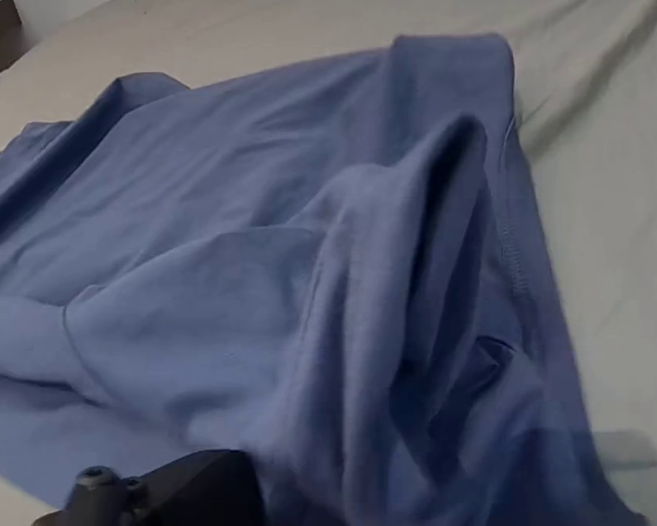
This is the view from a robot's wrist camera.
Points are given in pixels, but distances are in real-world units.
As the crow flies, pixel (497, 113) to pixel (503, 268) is nine centimetres.
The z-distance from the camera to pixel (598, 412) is twelve centimetres.
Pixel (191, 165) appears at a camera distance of twenty-seven centimetres.
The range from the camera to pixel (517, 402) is thirteen centimetres.
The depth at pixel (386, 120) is twenty-one centimetres.
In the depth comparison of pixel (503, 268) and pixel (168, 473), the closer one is pixel (168, 473).
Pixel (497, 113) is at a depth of twenty centimetres.
